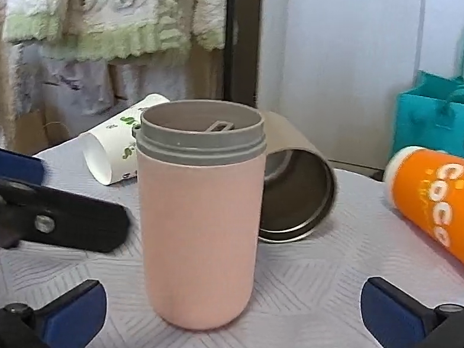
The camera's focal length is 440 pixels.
(1) What would a ruler say the pink cup seen at (202, 152) is, lengthwise?
Solution: About 119 mm.
(2) Which one is less deep in the scene, the pink cup seen at (202, 152) or the grey patterned cloth seen at (300, 345)?
Solution: The pink cup.
(3) Give me the width of the pink cup seen at (202, 152), please.
Solution: About 57 mm.
